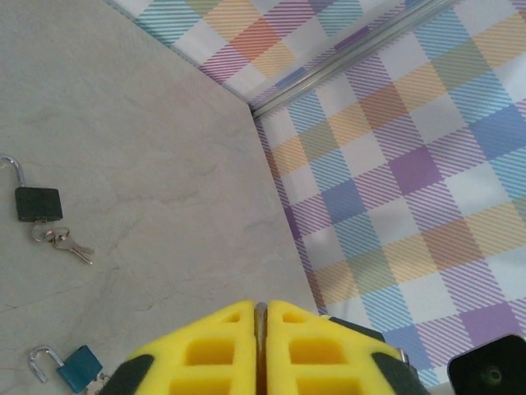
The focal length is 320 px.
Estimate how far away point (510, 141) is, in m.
0.64
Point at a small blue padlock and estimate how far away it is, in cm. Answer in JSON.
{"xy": [80, 368], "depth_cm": 24.8}
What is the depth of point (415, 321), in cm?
68.2
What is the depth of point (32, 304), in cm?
24.7
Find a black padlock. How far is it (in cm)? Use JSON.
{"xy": [37, 203], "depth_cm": 27.1}
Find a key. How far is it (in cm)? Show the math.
Location: (62, 242)
Opposite edges: (55, 237), (90, 253)
Span in the image = sqrt((90 - 55)^2 + (253 - 237)^2) = 38 px
Physical span ≈ 3.4 cm
Distance = focal length * physical span / span in the image = 320 * 3.4 / 38 = 28.6 cm
